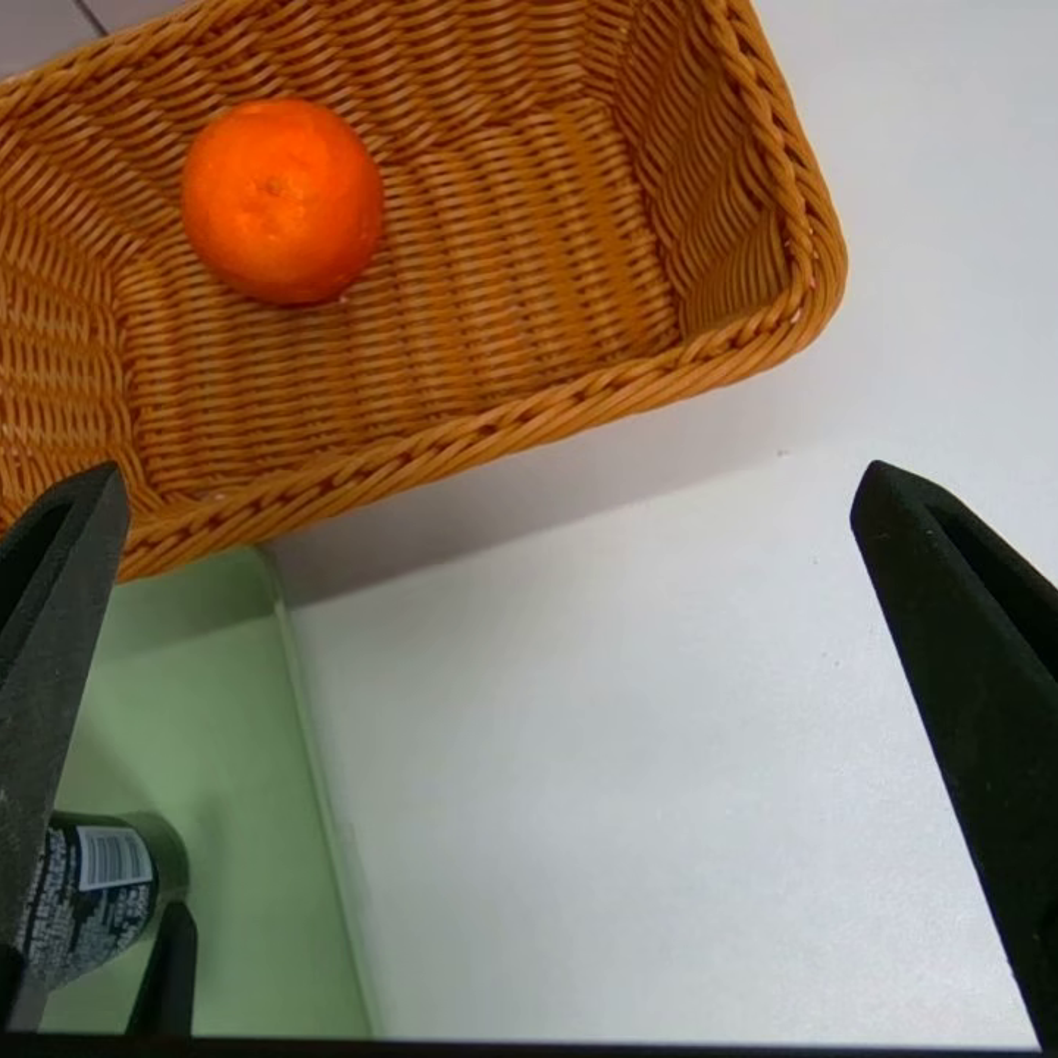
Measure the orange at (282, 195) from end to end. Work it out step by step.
True span ≈ 7.0 cm
Opposite edges: (282, 97), (282, 307)
Span in pixels = 307 - 97 = 210 px
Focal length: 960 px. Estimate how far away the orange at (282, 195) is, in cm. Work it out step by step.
Depth = focal length × true span / span in pixels = 960 × 7.0 / 210 = 32.0 cm
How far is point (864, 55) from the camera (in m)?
0.375
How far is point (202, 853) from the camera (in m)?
0.367
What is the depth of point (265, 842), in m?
0.362
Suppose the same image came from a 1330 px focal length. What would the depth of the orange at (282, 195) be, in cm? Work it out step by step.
Depth = focal length × true span / span in pixels = 1330 × 7.0 / 210 = 44.3 cm
